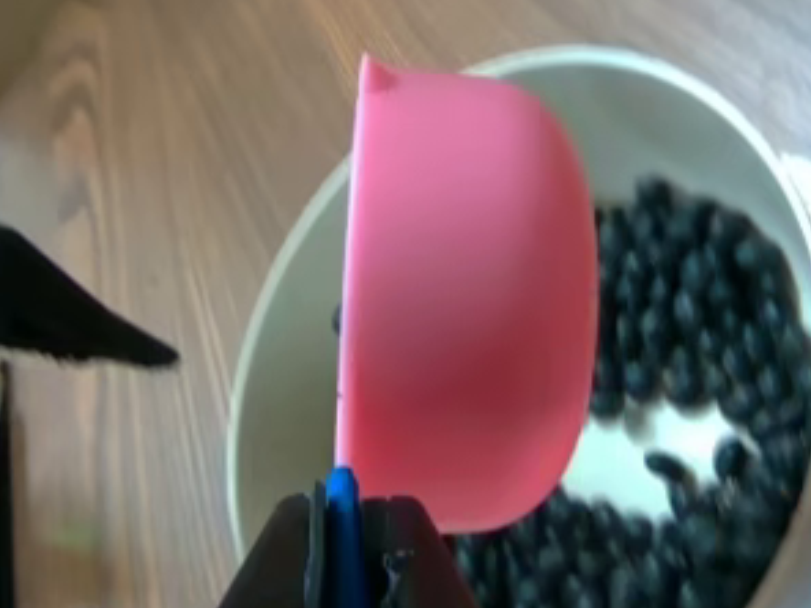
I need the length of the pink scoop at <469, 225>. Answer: 6.3 centimetres
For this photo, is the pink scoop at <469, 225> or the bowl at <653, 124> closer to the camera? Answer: the pink scoop
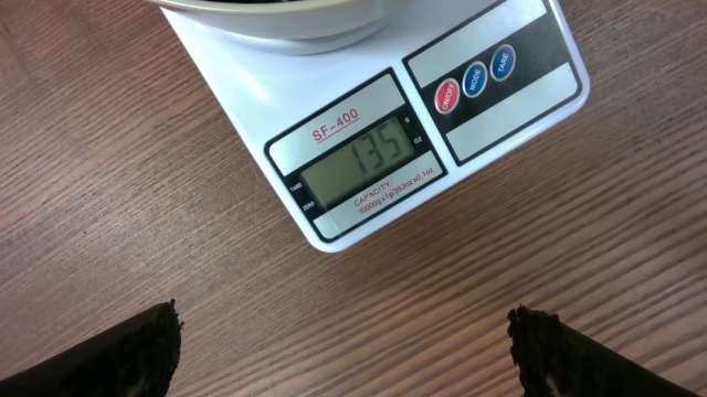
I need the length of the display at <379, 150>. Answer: 5.0 centimetres
